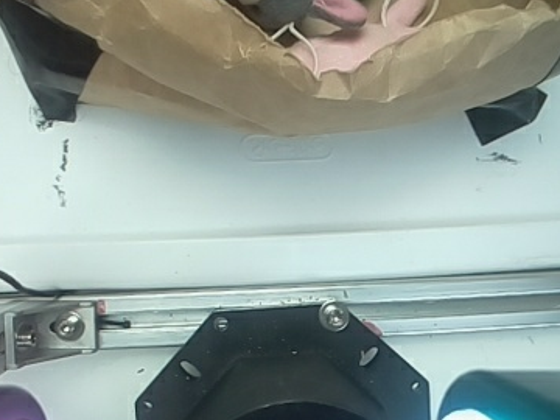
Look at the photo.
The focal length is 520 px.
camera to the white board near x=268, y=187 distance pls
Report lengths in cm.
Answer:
29.2 cm.
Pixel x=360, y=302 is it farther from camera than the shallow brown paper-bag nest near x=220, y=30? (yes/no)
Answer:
Yes.
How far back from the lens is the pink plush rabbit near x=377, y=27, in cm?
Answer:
26.5 cm.
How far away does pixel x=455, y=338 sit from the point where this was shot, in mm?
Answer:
292 mm.
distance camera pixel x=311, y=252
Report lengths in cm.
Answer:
29.0 cm.
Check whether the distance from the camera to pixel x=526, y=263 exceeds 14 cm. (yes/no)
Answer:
Yes.
